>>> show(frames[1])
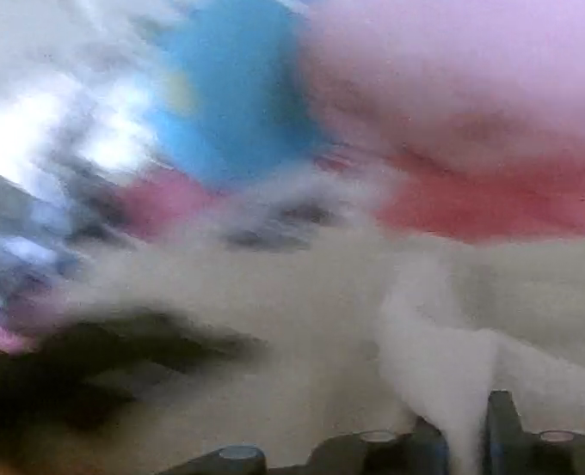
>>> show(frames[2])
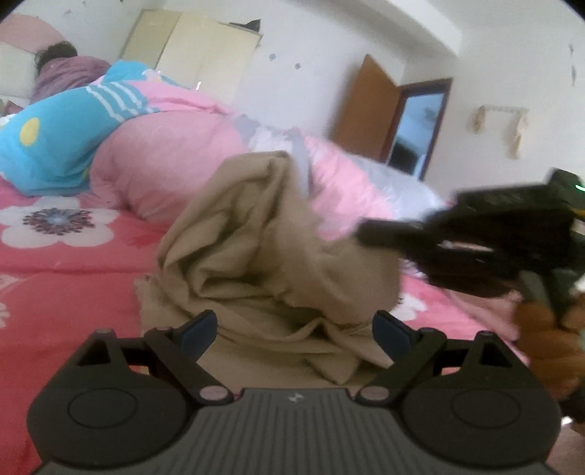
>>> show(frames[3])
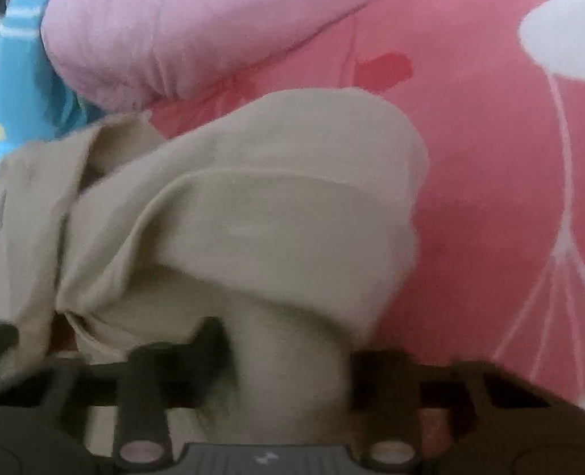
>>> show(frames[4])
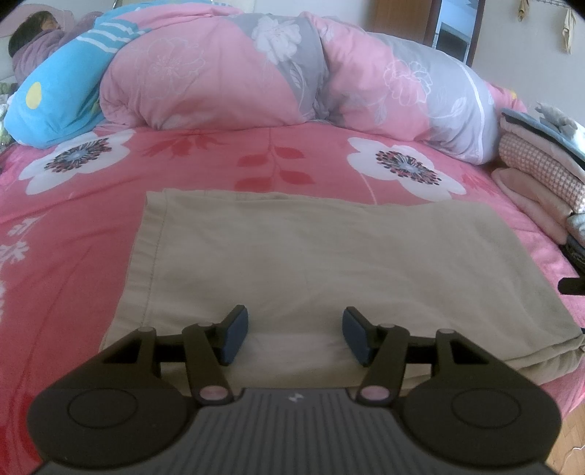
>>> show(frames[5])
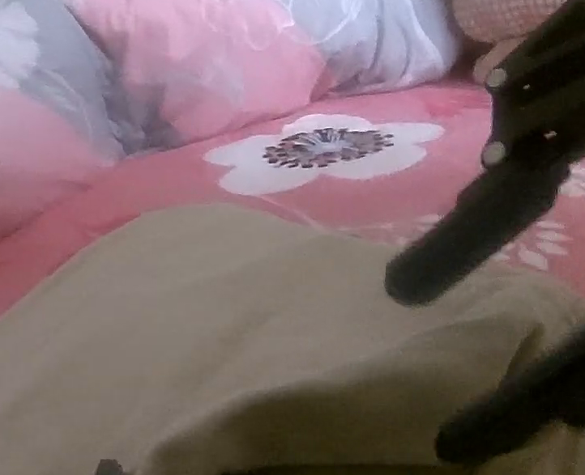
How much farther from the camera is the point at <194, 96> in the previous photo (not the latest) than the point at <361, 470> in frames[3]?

33.8 cm

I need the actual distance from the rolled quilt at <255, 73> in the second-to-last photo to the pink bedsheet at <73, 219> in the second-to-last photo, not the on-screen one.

37.9 cm

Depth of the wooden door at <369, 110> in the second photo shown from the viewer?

238.6 cm

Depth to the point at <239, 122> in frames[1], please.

64.3 cm

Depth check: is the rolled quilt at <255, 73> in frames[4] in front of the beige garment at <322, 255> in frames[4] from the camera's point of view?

No

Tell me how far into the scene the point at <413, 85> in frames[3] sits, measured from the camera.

24.8 cm

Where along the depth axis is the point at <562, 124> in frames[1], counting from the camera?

42.0 cm

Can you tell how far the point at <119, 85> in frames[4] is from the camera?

35.3 cm

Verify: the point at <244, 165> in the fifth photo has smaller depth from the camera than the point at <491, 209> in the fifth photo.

No

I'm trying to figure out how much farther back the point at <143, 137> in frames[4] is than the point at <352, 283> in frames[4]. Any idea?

22.3 cm

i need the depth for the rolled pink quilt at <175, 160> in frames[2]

41.8 cm

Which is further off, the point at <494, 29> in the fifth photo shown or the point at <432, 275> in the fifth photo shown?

The point at <494, 29> in the fifth photo shown

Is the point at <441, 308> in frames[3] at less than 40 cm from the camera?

Yes

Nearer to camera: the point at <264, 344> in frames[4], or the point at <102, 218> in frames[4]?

The point at <264, 344> in frames[4]

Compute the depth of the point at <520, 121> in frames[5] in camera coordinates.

13.6 cm

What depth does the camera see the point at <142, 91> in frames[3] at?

47.0 cm

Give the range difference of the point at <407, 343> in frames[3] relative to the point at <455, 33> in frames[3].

-10.7 cm

